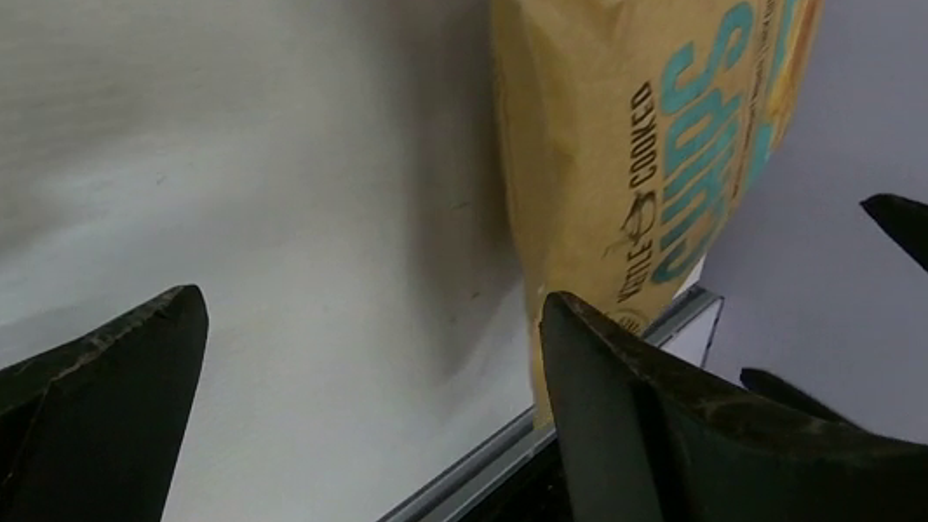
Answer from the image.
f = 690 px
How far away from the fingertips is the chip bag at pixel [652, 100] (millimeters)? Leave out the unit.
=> 124
